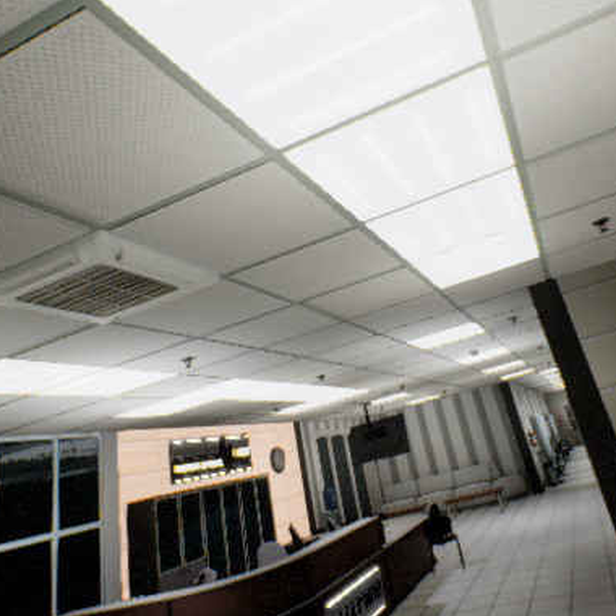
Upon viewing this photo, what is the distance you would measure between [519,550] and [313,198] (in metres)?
9.05

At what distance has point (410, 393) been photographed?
13604mm

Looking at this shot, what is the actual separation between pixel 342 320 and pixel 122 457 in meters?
5.46

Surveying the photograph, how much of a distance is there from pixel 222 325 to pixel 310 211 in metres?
2.01

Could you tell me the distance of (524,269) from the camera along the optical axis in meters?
4.75

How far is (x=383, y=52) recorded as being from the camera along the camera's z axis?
1730mm

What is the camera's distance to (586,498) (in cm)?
1269

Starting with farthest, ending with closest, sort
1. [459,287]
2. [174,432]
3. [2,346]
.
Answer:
[174,432] → [459,287] → [2,346]

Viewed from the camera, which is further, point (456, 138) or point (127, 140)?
point (456, 138)

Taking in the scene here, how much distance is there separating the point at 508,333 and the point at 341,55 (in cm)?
707

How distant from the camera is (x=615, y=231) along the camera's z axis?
4.14 metres

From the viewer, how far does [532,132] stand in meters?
2.40

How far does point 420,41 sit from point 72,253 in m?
2.01

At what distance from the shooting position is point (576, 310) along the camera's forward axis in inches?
203

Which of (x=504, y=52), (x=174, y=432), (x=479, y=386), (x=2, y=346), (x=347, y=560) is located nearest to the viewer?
(x=504, y=52)

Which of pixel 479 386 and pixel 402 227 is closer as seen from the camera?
pixel 402 227

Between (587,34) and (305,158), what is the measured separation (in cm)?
127

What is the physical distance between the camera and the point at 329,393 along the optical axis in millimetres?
10231

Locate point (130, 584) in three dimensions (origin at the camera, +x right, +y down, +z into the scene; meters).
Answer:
(-2.50, 3.92, 8.61)

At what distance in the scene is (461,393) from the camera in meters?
17.2

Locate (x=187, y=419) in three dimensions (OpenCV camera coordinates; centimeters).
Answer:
(-198, 180, 949)

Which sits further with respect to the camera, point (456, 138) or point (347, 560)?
point (347, 560)

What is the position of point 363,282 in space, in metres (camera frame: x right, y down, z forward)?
(0.47, -0.22, 4.22)
